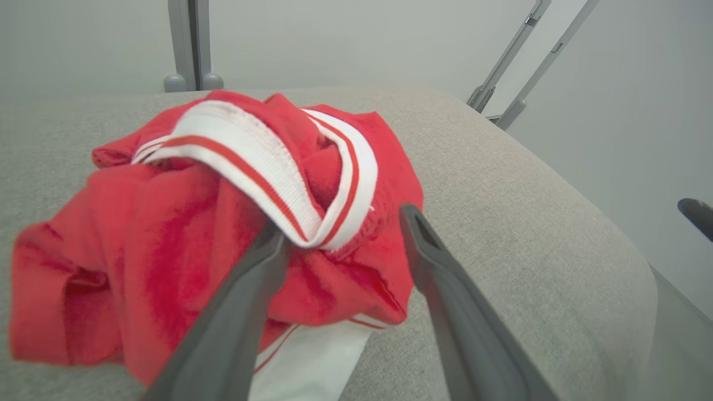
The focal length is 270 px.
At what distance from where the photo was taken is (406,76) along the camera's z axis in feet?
2.76

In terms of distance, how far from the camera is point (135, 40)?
445 mm

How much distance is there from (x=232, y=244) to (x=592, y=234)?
42.8 centimetres

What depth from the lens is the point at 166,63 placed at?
496 mm

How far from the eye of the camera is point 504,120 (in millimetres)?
1193

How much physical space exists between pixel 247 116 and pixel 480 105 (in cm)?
125.3

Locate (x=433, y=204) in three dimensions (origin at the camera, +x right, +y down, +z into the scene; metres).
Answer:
(0.077, 0.011, 0.268)

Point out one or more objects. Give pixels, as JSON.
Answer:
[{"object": "white striped band", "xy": [262, 161]}]

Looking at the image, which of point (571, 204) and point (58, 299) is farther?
point (571, 204)

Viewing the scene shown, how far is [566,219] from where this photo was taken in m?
0.34

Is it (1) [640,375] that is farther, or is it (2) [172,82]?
(2) [172,82]

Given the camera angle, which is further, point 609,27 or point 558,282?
point 609,27

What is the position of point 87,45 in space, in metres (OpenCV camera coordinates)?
(-0.431, -0.239, 0.414)

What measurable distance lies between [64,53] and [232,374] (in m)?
0.61

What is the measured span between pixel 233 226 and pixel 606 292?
36.4cm

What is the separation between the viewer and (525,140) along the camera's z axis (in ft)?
3.71

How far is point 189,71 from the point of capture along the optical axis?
20.98 inches

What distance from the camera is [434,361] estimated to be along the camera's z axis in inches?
6.72
